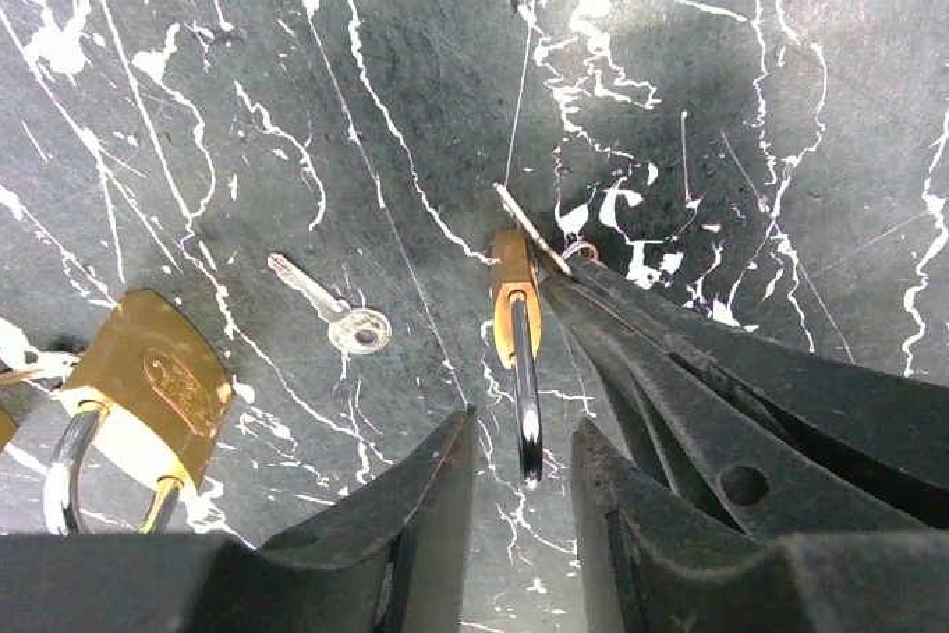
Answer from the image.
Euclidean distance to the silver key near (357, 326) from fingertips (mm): 67
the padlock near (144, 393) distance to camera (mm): 157
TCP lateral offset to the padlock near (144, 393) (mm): left by 99
